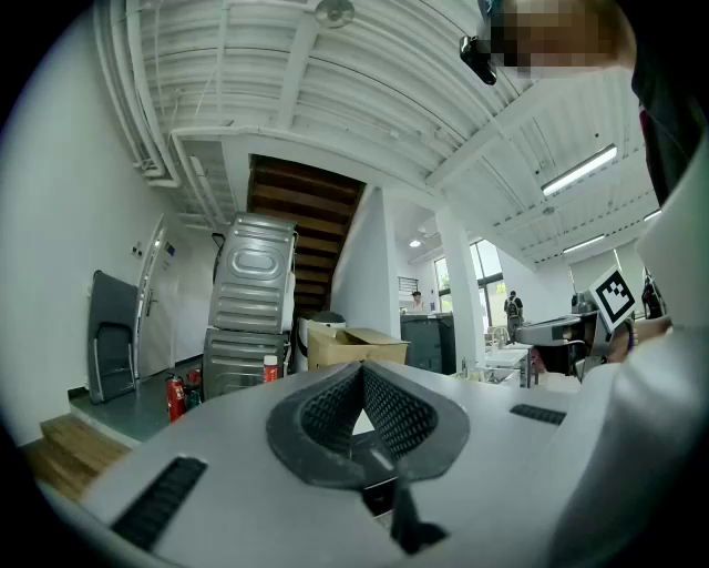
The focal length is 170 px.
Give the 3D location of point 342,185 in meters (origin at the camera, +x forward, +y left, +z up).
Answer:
(1.765, 0.155, 1.103)

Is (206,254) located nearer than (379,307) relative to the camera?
No

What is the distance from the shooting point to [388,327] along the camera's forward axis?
133.5cm

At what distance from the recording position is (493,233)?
2639mm

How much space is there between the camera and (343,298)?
239.8cm

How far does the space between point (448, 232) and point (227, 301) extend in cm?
228.3

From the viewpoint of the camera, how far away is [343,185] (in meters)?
1.77

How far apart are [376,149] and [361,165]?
287 millimetres

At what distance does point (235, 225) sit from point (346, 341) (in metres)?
1.28

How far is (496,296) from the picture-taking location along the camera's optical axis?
5.81 metres

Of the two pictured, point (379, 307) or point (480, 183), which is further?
point (480, 183)

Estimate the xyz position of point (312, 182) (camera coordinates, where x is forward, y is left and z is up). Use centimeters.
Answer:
(162.6, 47.0, 107.5)

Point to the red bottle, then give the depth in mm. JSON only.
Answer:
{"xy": [268, 369], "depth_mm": 646}

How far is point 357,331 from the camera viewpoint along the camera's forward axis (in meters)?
1.37

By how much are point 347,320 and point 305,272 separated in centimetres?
98.2

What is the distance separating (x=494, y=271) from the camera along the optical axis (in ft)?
19.37

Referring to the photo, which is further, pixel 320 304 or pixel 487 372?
pixel 320 304

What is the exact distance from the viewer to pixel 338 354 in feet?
2.84
